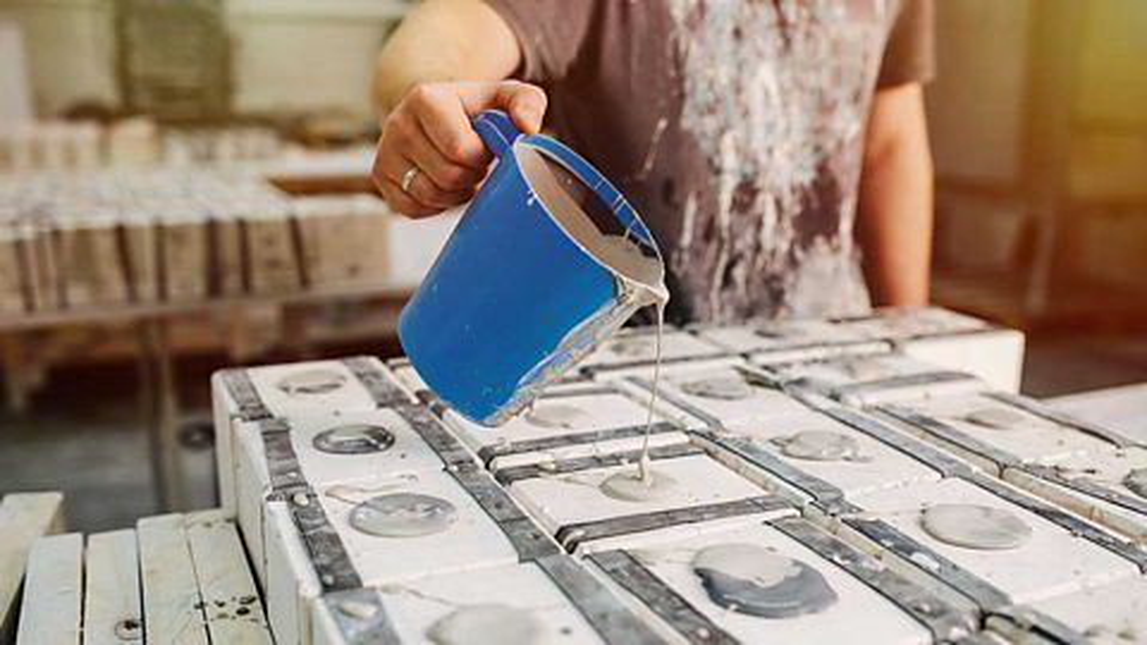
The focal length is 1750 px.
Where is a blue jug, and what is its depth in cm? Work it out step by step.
Position in the image: (522, 278)
Opposite edges: (462, 412), (577, 154)
Apparent span = √((577 - 462)² + (412 - 154)²) = 282 px
Physical span ≈ 17.0 cm
Distance = focal length × physical span / apparent span = 1750 × 17.0 / 282 = 105.5 cm
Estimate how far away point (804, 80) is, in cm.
154.8
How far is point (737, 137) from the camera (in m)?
1.52
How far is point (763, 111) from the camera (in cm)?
153.2
